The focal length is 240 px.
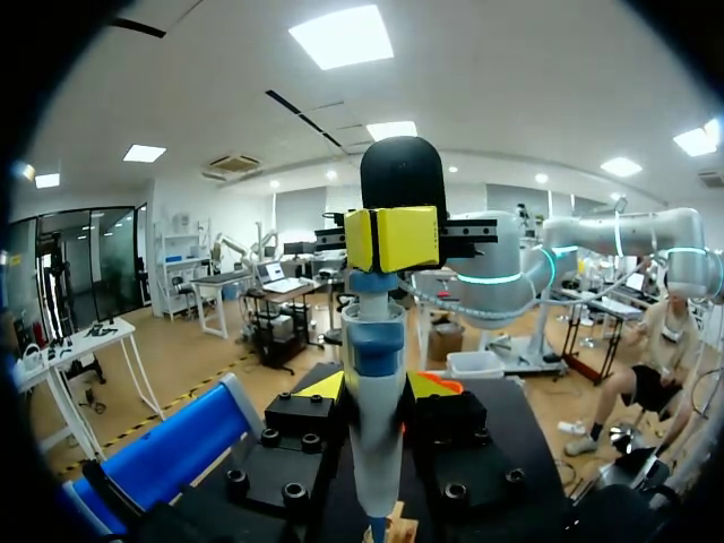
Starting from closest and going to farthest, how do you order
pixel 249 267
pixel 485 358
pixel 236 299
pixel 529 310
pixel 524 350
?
pixel 485 358
pixel 524 350
pixel 249 267
pixel 529 310
pixel 236 299

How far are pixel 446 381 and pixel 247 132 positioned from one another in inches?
128.57

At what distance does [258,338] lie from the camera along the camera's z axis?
7.503ft

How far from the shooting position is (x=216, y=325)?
3017 mm

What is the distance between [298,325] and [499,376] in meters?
2.231

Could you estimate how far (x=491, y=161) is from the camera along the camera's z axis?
317.5cm

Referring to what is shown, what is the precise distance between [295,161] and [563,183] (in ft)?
17.250

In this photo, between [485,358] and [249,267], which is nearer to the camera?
[485,358]

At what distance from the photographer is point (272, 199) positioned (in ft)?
19.389

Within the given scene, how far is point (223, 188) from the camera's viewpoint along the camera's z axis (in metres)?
4.234

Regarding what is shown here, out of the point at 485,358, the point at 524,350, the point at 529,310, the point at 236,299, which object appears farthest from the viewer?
the point at 236,299

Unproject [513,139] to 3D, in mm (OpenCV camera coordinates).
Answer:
(1876, -1932, 2409)

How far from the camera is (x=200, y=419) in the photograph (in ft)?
0.581

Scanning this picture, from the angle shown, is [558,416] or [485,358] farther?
[485,358]

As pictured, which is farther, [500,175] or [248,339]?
[500,175]

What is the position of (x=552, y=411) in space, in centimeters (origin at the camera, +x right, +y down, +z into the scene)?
(136.1, 97.7, 125.0)

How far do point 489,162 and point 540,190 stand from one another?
2.277 metres

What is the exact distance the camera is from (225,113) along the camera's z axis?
66.00 inches

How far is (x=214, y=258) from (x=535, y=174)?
5283 millimetres

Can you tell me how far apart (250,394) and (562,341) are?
11.753 feet

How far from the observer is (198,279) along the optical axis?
260.3 cm

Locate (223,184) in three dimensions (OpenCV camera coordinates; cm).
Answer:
(-322.6, -210.6, 411.1)

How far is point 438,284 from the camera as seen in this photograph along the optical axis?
226.9 centimetres
